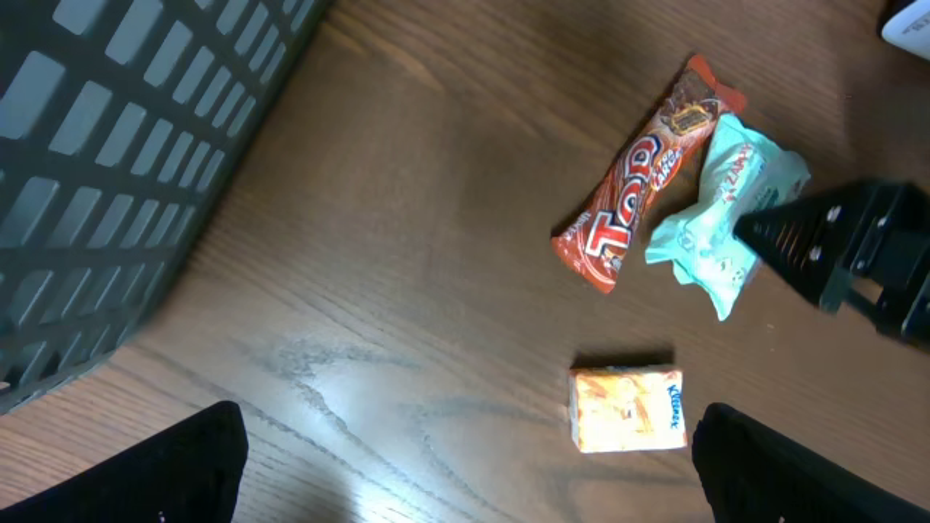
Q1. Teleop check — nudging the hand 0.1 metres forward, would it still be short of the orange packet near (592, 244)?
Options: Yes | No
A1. Yes

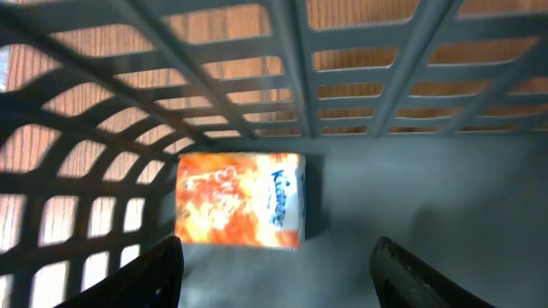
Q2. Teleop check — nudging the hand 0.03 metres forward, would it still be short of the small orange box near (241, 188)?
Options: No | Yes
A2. Yes

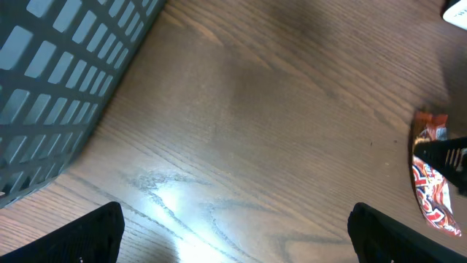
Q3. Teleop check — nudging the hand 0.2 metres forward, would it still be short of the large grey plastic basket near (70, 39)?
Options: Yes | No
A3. No

